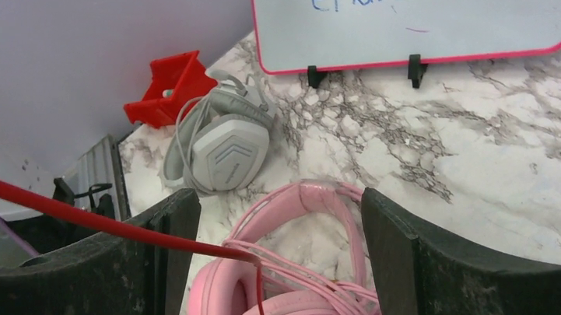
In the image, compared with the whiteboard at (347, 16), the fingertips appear lower.
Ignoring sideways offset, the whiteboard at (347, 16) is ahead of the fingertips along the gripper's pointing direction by 360mm.
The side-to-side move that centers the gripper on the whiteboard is 84mm right.
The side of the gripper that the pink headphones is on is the right.
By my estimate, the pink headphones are 270mm from the camera.
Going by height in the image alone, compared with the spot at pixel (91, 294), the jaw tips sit higher.
